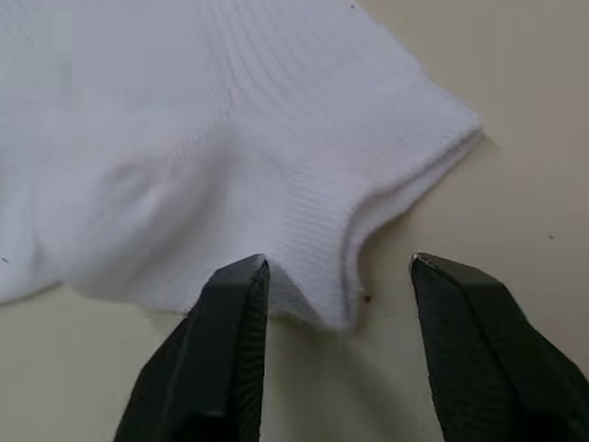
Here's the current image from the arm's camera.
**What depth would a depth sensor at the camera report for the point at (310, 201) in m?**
0.10 meters, roughly.

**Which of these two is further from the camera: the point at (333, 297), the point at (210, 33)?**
The farther one is the point at (210, 33).

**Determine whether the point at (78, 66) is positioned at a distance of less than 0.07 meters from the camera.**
no

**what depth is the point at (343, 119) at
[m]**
It's roughly 0.11 meters from the lens.

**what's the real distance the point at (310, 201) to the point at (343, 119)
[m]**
Roughly 0.02 meters in a straight line.

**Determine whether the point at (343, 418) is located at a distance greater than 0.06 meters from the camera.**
yes

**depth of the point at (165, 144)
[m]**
Looks like 0.11 meters.

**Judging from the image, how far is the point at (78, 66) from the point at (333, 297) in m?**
It comes to 0.10 meters.

